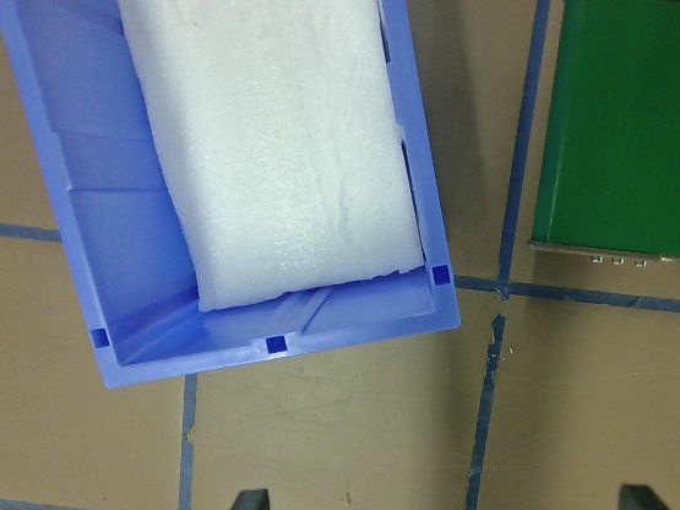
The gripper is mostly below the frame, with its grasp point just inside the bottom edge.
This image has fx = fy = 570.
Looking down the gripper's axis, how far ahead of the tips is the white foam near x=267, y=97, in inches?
9.8in
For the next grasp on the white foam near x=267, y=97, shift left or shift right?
left
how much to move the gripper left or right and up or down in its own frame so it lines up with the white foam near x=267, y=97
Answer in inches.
4.0in to the left, then 6.6in up
